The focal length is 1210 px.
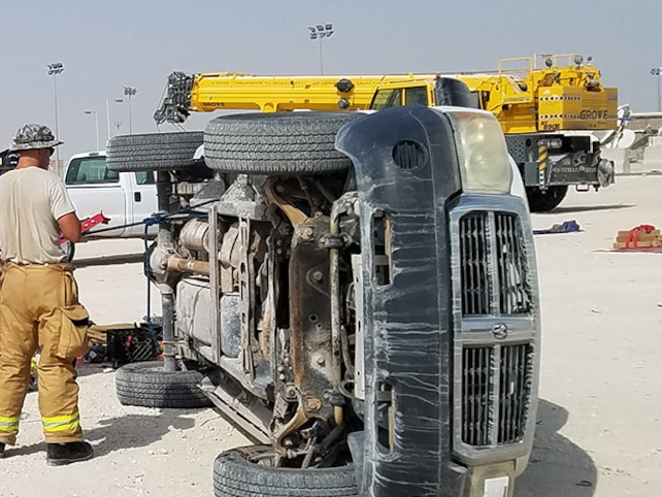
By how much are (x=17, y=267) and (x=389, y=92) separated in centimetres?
1702

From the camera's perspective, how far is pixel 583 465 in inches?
246

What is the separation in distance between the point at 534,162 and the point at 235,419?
19814mm

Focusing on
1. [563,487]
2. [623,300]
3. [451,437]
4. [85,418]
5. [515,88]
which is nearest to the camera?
[451,437]

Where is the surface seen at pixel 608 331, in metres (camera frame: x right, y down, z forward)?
(2.35, 0.70, 10.43)

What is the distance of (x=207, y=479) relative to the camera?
618cm

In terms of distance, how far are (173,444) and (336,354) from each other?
2.03m

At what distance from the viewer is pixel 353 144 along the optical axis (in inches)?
194

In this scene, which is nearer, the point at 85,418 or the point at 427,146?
the point at 427,146

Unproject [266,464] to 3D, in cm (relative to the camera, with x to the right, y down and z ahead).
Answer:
(-30, 102, 570)

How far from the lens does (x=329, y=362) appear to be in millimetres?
5482

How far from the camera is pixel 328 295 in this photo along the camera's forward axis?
5553 mm

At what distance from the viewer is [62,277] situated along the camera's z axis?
6670 millimetres

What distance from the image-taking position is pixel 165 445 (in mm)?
7028

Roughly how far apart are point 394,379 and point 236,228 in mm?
1832

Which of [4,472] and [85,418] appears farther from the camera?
[85,418]

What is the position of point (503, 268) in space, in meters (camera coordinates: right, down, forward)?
(0.68, 0.08, 4.84)

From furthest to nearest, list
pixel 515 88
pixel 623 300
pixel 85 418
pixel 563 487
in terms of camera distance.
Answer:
pixel 515 88 > pixel 623 300 > pixel 85 418 > pixel 563 487

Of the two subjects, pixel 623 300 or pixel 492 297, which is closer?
pixel 492 297

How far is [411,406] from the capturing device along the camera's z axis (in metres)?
4.73

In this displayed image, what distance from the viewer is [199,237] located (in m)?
7.03

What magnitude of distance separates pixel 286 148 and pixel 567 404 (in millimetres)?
3262

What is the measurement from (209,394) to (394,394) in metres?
2.63
